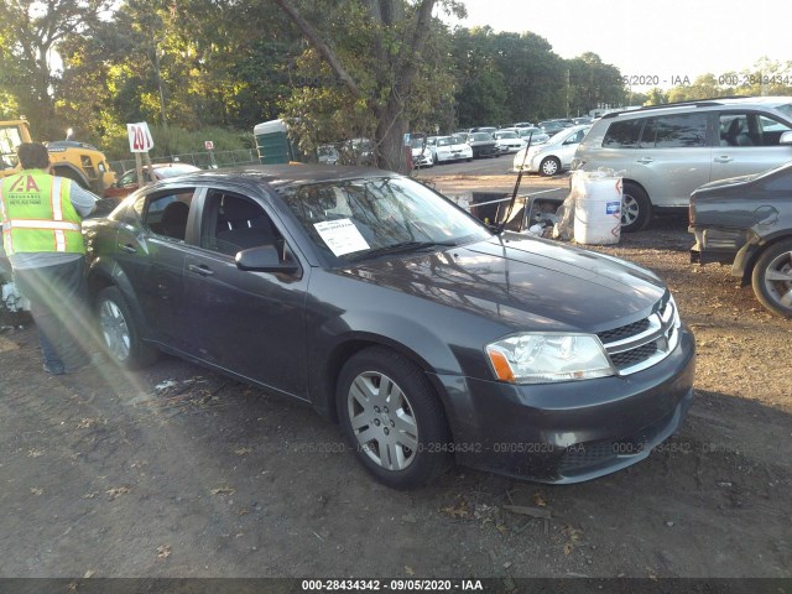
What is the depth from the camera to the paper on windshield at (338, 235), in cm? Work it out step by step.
Edges: (313, 224), (369, 249)
Physical span across the view ≈ 35.7 cm
Span in pixels = √((369 − 313)² + (249 − 224)²) = 61 px
Focal length ≈ 600 px
Distance from the camera = focal length × physical span ÷ span in pixels = 600 × 35.7 ÷ 61 = 351.1 cm
